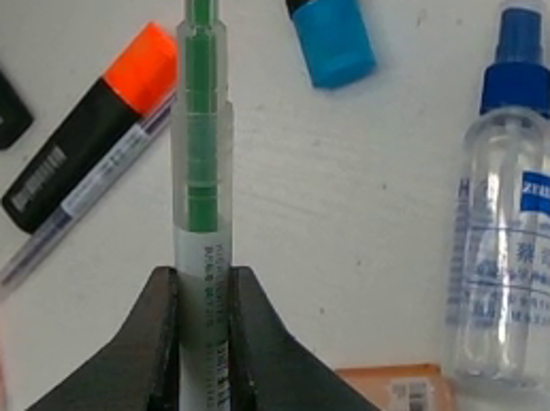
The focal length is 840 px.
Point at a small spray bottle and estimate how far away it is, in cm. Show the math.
Position in the image: (504, 267)
Edges: (497, 383), (516, 1)
Span in the image = sqrt((516 - 497)^2 + (383 - 1)^2) = 382 px
Actual span ≈ 12.9 cm
Depth = focal length * actual span / span in the image = 840 * 12.9 / 382 = 28.4 cm
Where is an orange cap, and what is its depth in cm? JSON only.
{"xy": [143, 75], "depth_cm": 34.9}
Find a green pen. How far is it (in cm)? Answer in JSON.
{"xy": [201, 135], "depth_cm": 13.0}
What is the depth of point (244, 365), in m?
0.101
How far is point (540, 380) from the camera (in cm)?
25.5
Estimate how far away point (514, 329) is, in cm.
25.7
